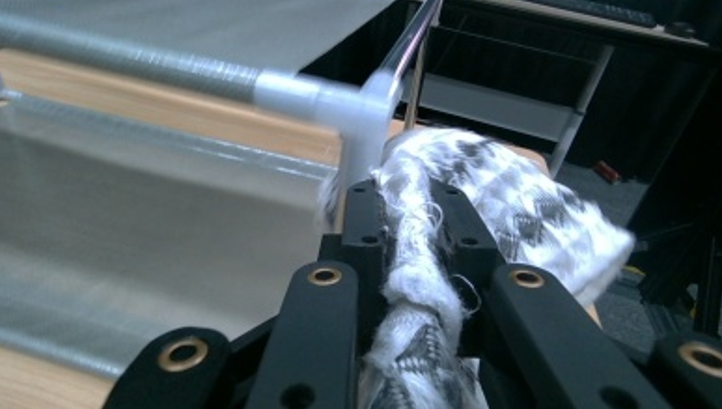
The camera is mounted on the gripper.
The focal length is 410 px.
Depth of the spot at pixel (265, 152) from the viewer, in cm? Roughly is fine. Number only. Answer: 46
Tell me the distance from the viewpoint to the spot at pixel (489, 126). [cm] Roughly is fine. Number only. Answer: 173
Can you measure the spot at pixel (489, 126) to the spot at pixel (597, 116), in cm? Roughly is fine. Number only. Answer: 55
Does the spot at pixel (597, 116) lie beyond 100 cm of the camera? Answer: yes
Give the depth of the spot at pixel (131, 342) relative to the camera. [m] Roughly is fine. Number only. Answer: 0.25
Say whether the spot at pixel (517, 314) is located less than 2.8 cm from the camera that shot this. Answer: no
